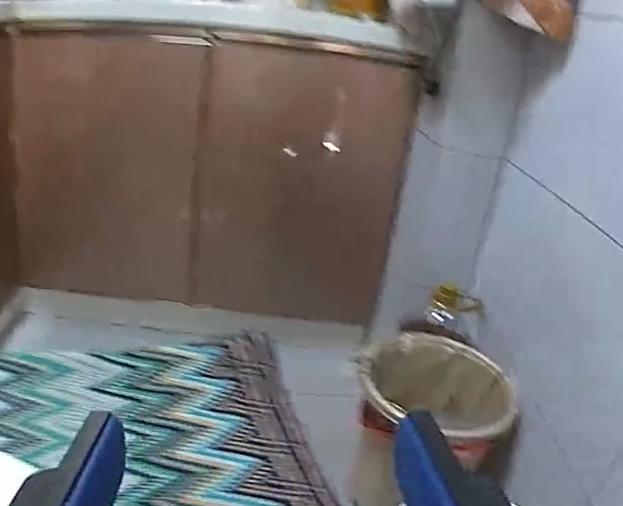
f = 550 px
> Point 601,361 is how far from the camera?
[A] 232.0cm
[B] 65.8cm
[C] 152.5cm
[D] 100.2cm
B
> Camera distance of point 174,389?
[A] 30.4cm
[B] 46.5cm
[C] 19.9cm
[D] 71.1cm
B
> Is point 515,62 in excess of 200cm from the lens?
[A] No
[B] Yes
A
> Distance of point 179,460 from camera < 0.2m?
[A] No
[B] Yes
A
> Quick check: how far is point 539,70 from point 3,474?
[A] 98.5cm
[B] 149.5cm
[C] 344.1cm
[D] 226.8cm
A
